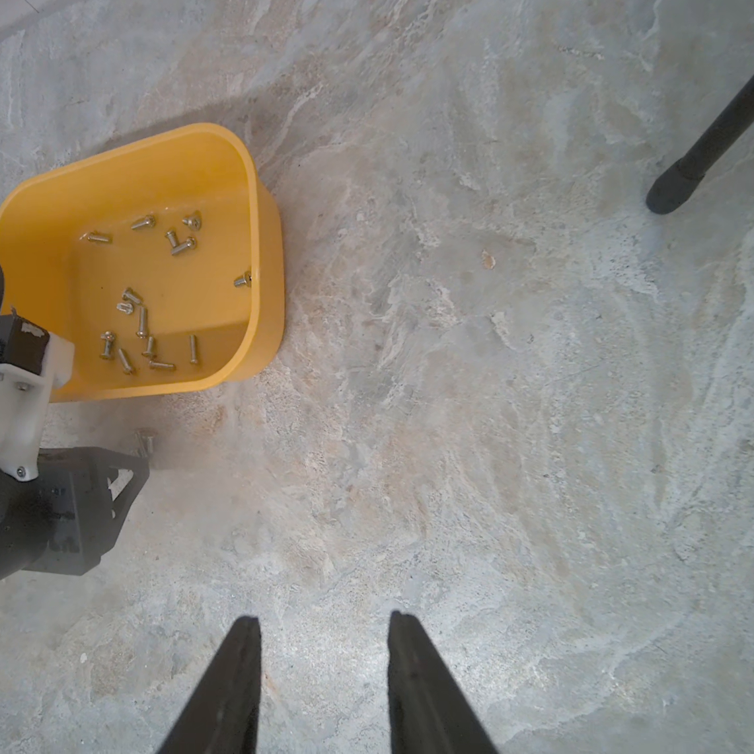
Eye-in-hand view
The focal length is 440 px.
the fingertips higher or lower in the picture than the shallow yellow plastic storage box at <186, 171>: lower
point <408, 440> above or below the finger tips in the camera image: above
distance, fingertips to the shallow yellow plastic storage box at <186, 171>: 33 cm
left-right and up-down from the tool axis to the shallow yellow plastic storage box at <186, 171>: left by 11 cm, up by 7 cm
